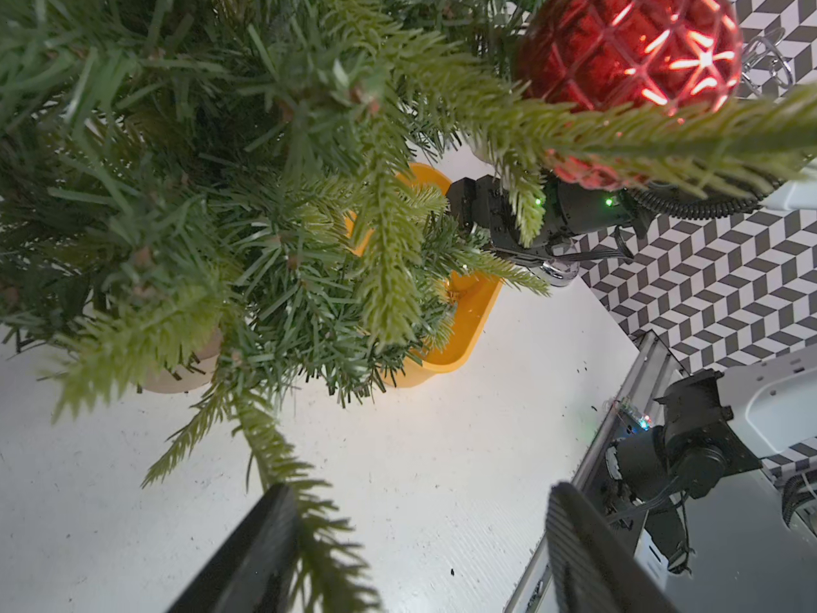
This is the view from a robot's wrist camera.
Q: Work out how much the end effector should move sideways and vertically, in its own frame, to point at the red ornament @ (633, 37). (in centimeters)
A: It's 5.4 cm to the right and 8.4 cm up.
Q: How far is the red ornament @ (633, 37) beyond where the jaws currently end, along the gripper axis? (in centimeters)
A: Close to 4.6 cm.
